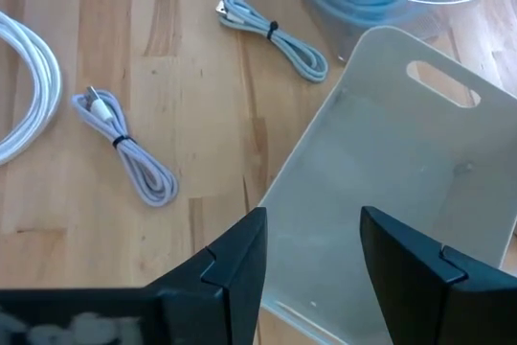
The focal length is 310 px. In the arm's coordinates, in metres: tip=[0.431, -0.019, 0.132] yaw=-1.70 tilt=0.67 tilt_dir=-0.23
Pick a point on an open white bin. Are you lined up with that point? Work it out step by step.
Open white bin: pixel (408, 182)
Spot straight below the gripper: (292, 249)
Offset right in the picture ≈ 0.100 m
Offset up in the picture ≈ 0.056 m
Picture right, in the arm's axes = (cos(yaw), sin(yaw)) = (cos(-1.70), sin(-1.70)) = (-0.129, -0.992)
Picture up, in the arm's axes = (-sin(yaw), cos(yaw)) = (0.992, -0.129)
Move = offset right × picture right + offset up × picture up = 0.100 × (-0.129, -0.992) + 0.056 × (0.992, -0.129) = (0.043, -0.106) m
Goal = tip + move = (0.431, -0.019) + (0.043, -0.106) = (0.474, -0.125) m
Length of the move = √(0.043² + (-0.106)²) = 0.114 m
Lined up (within 0.02 m)? 0.114 ≥ 0.02, so no
